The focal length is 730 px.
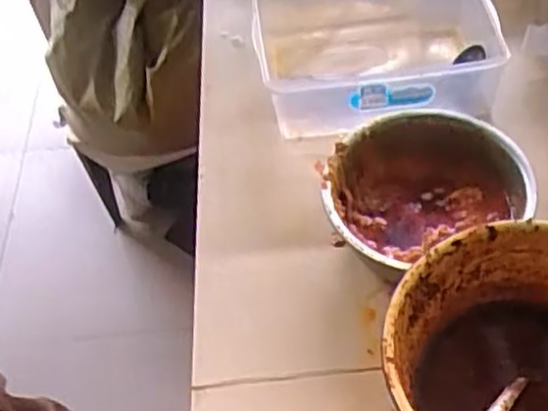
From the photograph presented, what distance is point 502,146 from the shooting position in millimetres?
750

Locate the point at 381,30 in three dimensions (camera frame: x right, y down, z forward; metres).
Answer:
(0.158, -0.243, 1.051)

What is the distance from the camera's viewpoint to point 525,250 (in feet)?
2.094

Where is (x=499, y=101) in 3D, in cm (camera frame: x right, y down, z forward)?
(30.4, -13.9, 96.0)

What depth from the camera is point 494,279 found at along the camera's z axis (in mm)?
665

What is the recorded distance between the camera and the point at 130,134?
1.611 metres

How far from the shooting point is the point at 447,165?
0.788 meters

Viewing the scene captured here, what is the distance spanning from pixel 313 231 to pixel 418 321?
0.209 meters

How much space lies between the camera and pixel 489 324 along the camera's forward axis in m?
0.671

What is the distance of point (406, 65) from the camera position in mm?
991

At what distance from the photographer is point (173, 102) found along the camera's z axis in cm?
153.4

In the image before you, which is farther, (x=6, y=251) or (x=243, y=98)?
(x=6, y=251)

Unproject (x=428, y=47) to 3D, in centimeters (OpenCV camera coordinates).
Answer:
(22.4, -22.2, 104.1)

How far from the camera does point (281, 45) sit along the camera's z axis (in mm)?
1032

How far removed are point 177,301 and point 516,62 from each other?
1132 millimetres

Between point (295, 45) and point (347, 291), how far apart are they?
1.309ft

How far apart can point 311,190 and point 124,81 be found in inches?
32.87

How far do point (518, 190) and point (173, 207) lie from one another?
1258mm

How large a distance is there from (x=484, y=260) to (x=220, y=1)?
66.2cm
